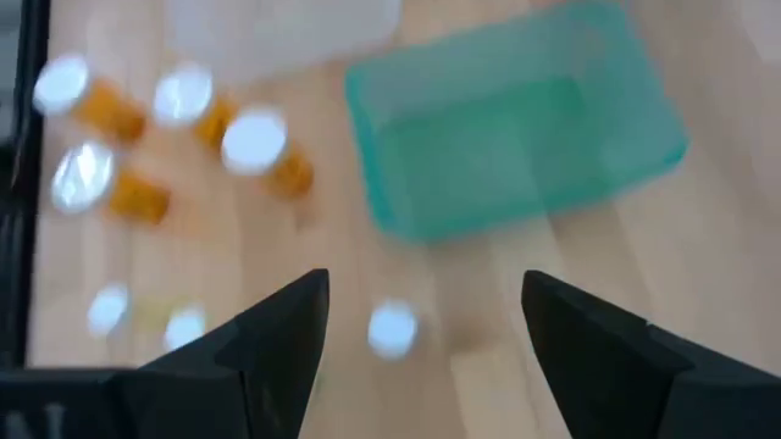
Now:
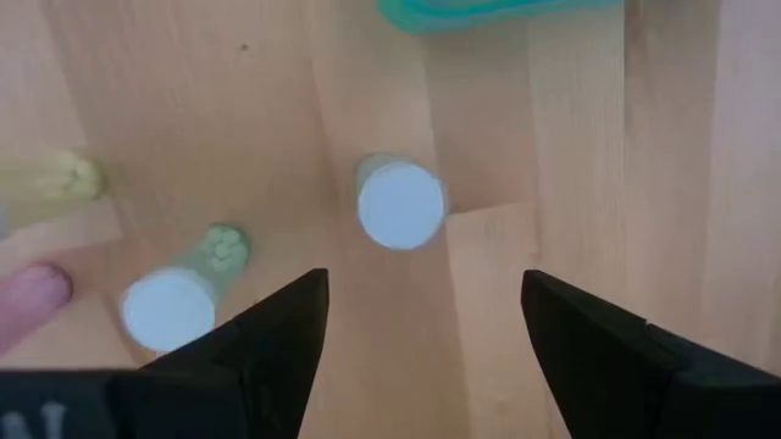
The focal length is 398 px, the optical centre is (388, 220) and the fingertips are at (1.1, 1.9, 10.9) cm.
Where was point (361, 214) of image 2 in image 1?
[369, 337]
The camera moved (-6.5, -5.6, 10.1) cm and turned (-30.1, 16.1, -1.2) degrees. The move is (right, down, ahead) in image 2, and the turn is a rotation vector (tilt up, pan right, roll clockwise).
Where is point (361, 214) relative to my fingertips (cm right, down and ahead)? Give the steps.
Same point in image 1: (369, 337)
Lens distortion: small
With the camera's turn undone = (369, 337) rotated by (30.1, -16.1, 1.2) degrees = (250, 120)
Disparity in x = 250 - 361 = -111 px
Pixels from centre = 250 - 388 = -138 px
Depth = (focal length · move right - pixels from centre · move ahead) / disparity = (398 · (-6.5) - (-138) · 10.1) / (-111) = (-2587 - (-1393.8)) / (-111) = -1193.2 / (-111) = 10.7 cm
Right of the camera = (x - centre x) · depth / focal length = (361 - 388) · 10.7 / 398 = -0.7 cm
Down from the camera = (y - centre y) · depth / focal length = (214 - 220) · 10.7 / 398 = -0.2 cm
From the fingertips = (right, down, depth) - fingertips = (-0.7, -0.2, 10.7) - (1.1, 1.9, 10.9) = (-1.8, -2.1, -0.2) cm
Would the fingertips close on that exact spot? no
